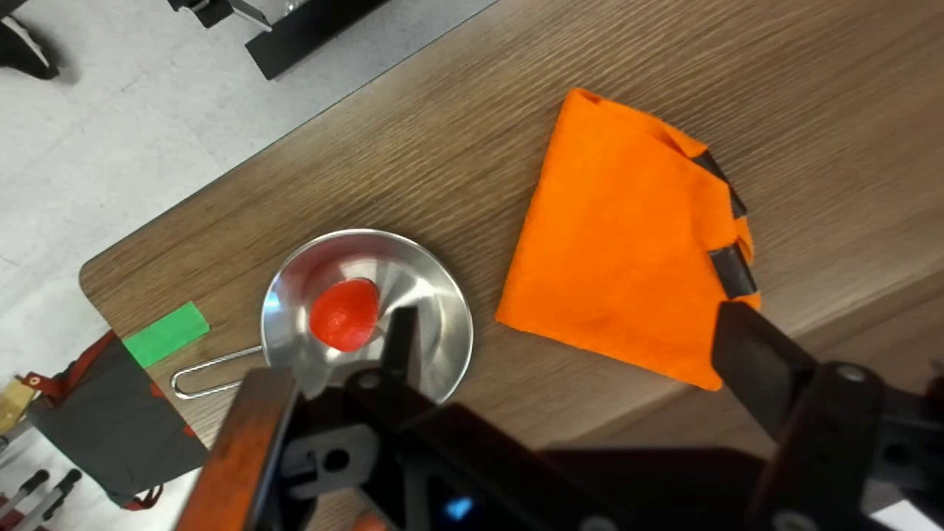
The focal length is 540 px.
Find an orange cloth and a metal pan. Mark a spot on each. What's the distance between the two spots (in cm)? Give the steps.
Orange cloth: pixel (619, 243), depth ≈ 36.0 cm
Metal pan: pixel (442, 318), depth ≈ 37.6 cm
Offset in the image plane ≈ 12.9 cm
Depth offset = 37.6 − 36.0 = 1.6 cm
Straight-line distance = √(offset in the image plane² + depth offset²) = √(12.9² + 1.6²) = 13.0 cm
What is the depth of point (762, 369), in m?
0.137
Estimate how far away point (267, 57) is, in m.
0.936
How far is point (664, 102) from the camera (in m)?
0.344
